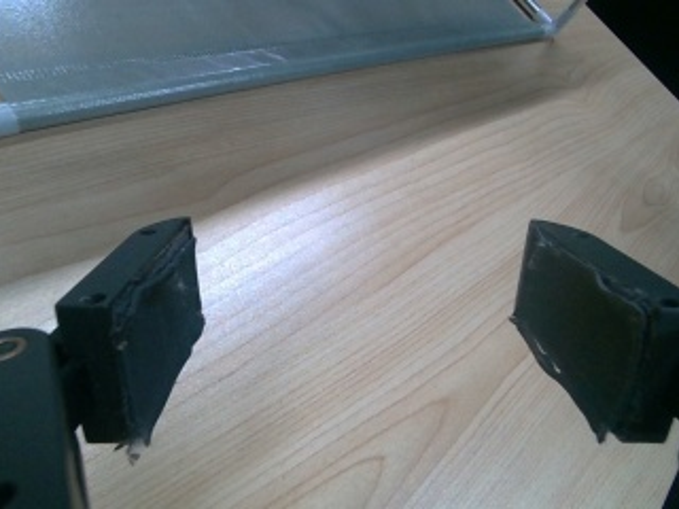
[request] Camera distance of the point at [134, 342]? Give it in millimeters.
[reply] Approximately 75mm
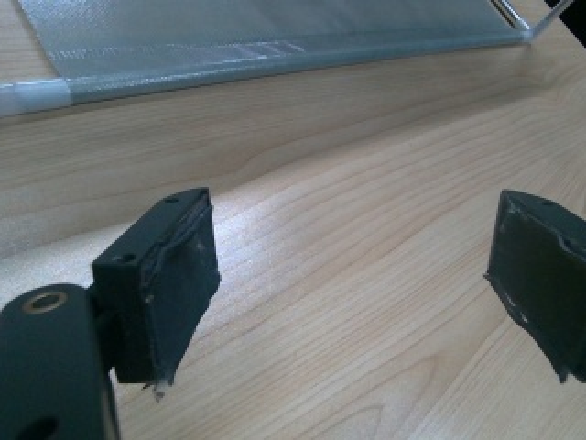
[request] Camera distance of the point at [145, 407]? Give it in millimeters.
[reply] Approximately 134mm
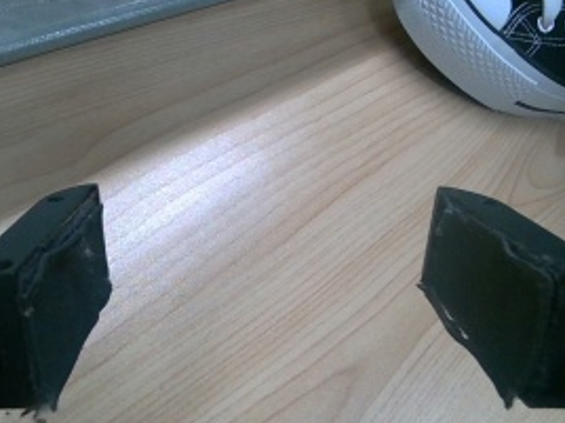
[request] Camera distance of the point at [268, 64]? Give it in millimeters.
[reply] Approximately 230mm
